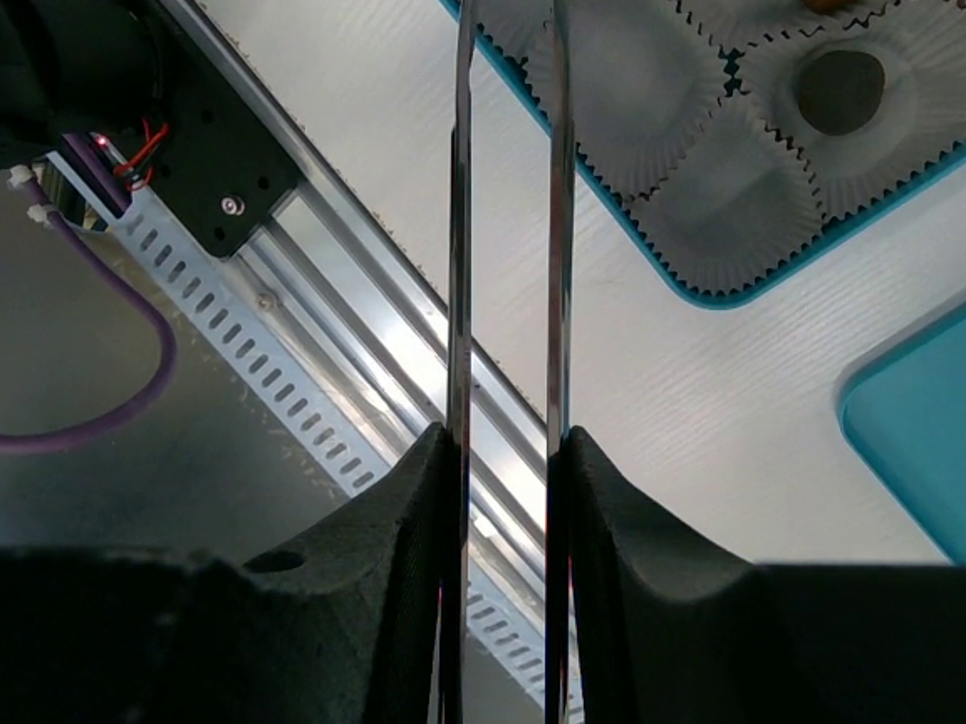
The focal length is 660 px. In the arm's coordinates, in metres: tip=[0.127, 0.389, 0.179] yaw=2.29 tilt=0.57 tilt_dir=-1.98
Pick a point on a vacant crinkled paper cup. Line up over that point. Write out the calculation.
Vacant crinkled paper cup: at (646, 71)
Where the gripper would land: (612, 271)
Gap right in the picture: about 0.010 m
Gap up in the picture: about 0.083 m
Picture right, in the arm's axes = (cos(yaw), sin(yaw)) = (cos(2.29), sin(2.29)) = (-0.659, 0.752)
Picture up, in the arm's axes = (-sin(yaw), cos(yaw)) = (-0.752, -0.659)
Move = gap right * picture right + gap up * picture up = 0.010 * (-0.659, 0.752) + 0.083 * (-0.752, -0.659) = (-0.069, -0.047) m
Target = tip + move = (0.127, 0.389) + (-0.069, -0.047) = (0.058, 0.342) m
Length of the move = sqrt((-0.069)^2 + (-0.047)^2) = 0.083 m
Lined up to begin with (within 0.02 m)? 0.083 >= 0.02, so no
